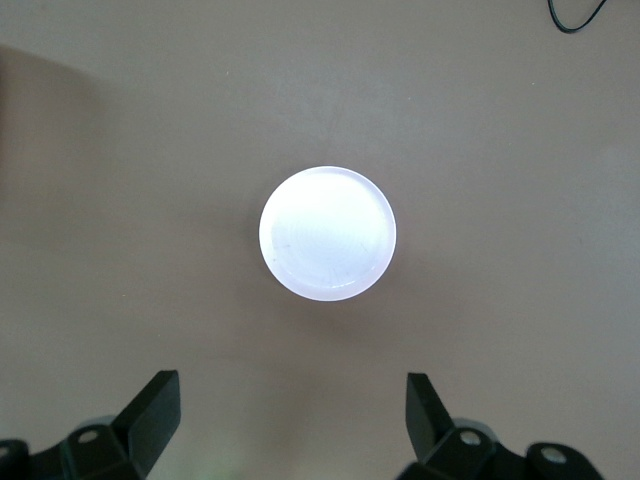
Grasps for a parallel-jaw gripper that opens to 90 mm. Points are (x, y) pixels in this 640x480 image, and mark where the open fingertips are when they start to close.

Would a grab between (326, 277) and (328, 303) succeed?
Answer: Yes

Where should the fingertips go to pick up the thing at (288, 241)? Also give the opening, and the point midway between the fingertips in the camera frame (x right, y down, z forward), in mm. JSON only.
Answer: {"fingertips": [[314, 164], [326, 229]], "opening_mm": 90, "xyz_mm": [-2, -60, 527]}

